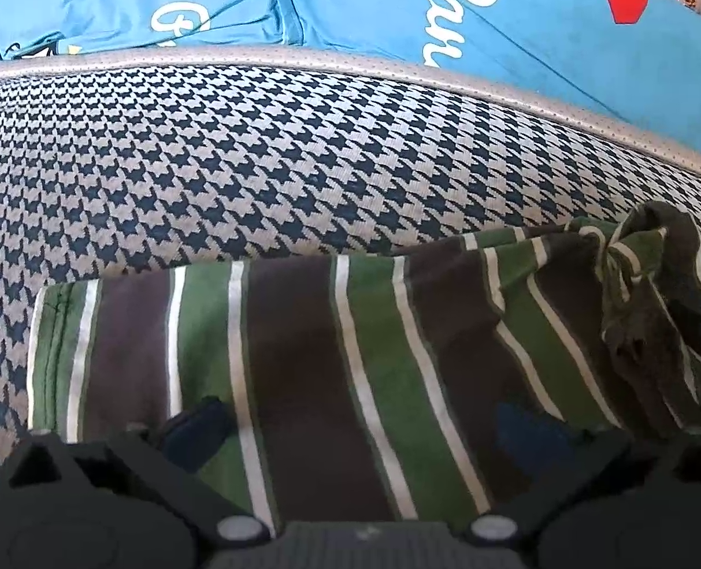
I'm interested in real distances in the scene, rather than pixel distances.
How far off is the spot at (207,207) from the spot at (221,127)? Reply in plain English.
Around 3.5 inches.

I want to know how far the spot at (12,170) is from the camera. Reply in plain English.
About 10.8 inches.

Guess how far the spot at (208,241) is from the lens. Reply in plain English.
Maybe 9.0 inches.

